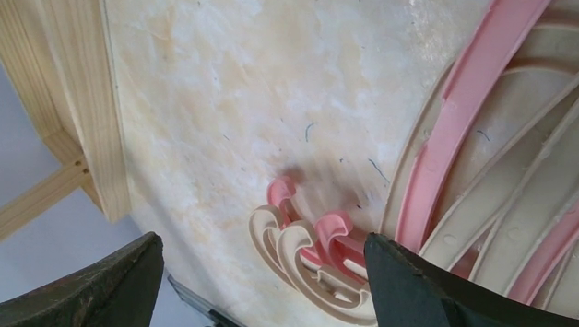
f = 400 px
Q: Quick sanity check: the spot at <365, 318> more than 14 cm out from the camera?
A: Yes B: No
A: A
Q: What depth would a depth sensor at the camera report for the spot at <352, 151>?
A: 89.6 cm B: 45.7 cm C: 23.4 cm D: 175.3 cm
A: C
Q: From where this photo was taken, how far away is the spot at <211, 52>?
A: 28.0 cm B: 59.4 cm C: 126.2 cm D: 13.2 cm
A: A
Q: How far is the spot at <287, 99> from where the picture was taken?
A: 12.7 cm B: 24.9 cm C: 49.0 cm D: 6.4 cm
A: B
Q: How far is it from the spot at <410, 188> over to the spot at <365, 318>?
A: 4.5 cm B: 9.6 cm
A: B
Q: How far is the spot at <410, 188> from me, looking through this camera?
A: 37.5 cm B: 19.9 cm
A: B
